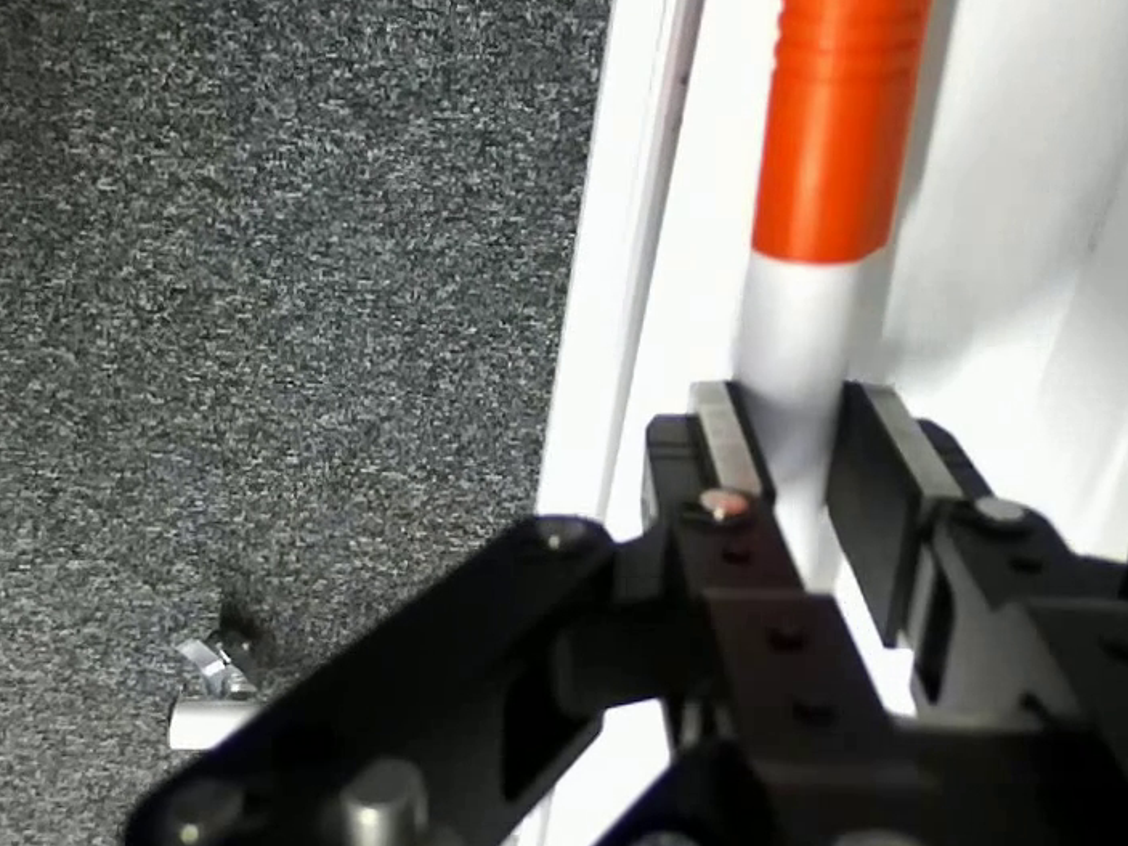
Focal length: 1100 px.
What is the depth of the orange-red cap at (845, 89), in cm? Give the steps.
Actual size ≈ 1.9 cm
Opposite edges: (771, 80), (913, 98)
Size in pixels = √((913 − 771)² + (98 − 80)²) = 143 px
Depth = focal length × actual size ÷ size in pixels = 1100 × 1.9 ÷ 143 = 14.6 cm
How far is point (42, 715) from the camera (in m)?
1.037
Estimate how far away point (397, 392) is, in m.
0.917
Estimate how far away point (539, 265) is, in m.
0.879
